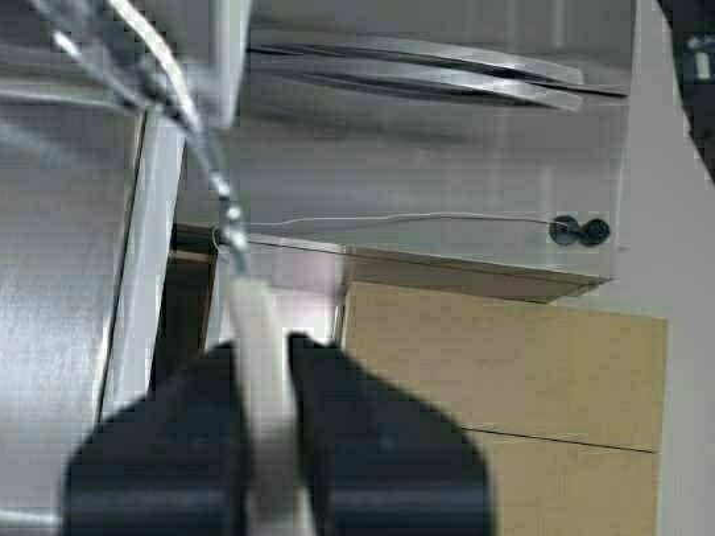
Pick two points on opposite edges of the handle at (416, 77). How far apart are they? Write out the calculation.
True size ~ 7.0 cm
Edges: (414, 98), (418, 66)
Size in the image = sqrt((418 - 414)**2 + (98 - 66)**2) = 32 px
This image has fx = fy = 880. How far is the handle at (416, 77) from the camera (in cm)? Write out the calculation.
Depth = focal length * true size / size in the image = 880 * 7.0 / 32 = 192.5 cm
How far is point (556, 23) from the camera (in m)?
1.829
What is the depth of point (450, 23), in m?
1.822
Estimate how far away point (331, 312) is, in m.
2.236
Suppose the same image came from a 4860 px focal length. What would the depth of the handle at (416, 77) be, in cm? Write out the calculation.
Depth = focal length * true size / size in the image = 4860 * 7.0 / 32 = 1063.1 cm
